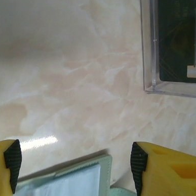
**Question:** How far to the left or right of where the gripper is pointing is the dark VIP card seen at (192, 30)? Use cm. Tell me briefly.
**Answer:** 9.4 cm to the right.

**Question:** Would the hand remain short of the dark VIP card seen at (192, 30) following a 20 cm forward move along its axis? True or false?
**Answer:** False.

